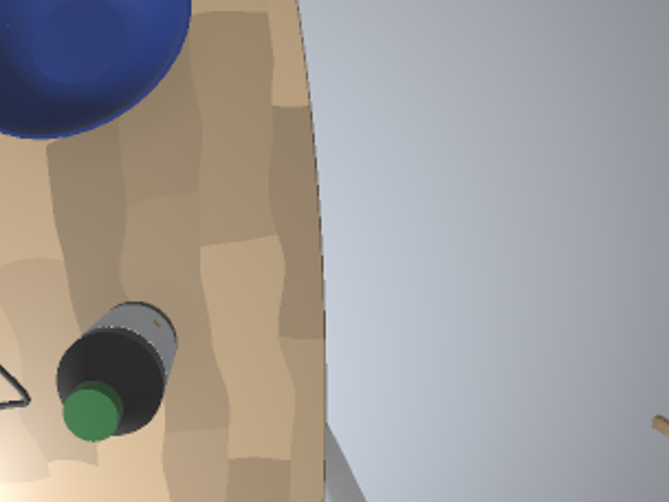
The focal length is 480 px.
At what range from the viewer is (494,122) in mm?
1329

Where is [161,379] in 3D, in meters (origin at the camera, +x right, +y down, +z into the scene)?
(-0.099, 0.074, 0.254)

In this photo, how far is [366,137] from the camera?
1.239 meters

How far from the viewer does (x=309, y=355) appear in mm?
383

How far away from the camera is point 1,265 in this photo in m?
0.316

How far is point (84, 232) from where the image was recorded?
0.333 meters

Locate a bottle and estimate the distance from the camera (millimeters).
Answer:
(117, 373), 228 millimeters

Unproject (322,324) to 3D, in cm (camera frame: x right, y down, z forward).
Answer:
(-1.0, 5.9, 38.3)

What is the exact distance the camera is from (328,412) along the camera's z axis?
1269mm

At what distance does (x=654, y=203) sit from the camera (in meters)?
1.520

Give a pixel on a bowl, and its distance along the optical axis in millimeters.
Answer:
[67, 25], 314 millimeters

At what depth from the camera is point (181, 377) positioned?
1.176 feet
